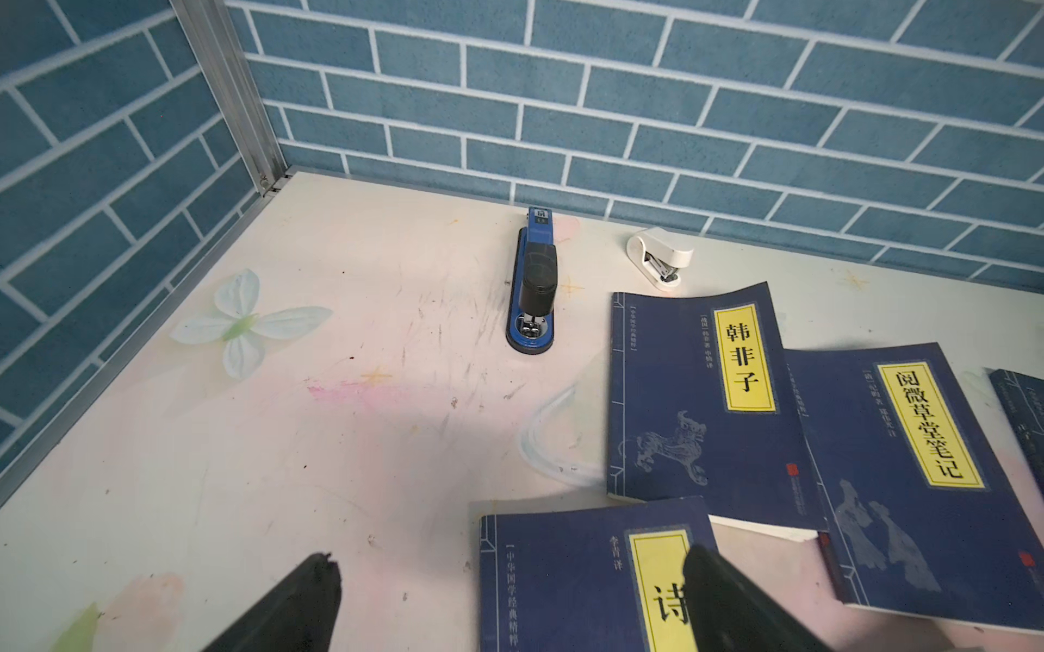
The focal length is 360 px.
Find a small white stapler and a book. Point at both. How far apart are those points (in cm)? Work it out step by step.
Small white stapler: pixel (658, 250), depth ≈ 35.1 cm
Book: pixel (704, 426), depth ≈ 26.2 cm
Offset across the image ≈ 14.1 cm
Depth offset = 35.1 - 26.2 = 8.9 cm
Straight-line distance = sqrt(offset across the image^2 + depth offset^2) = sqrt(14.1^2 + 8.9^2) = 16.7 cm
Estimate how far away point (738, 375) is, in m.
0.279
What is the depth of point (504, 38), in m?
0.346
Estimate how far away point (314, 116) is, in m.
0.428
